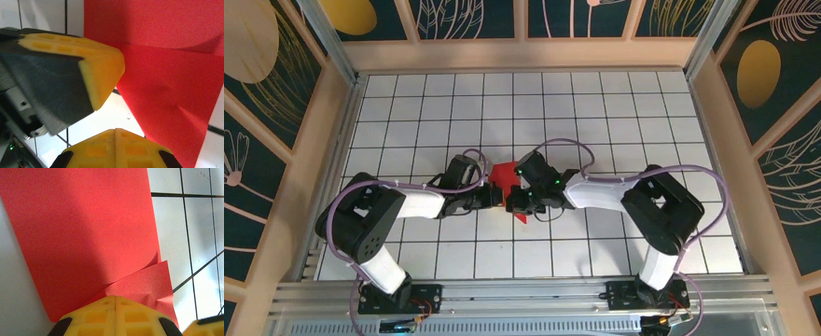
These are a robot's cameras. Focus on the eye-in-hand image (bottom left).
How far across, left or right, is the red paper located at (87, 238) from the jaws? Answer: 0.6 inches left
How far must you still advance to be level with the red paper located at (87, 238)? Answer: around 0.4 inches
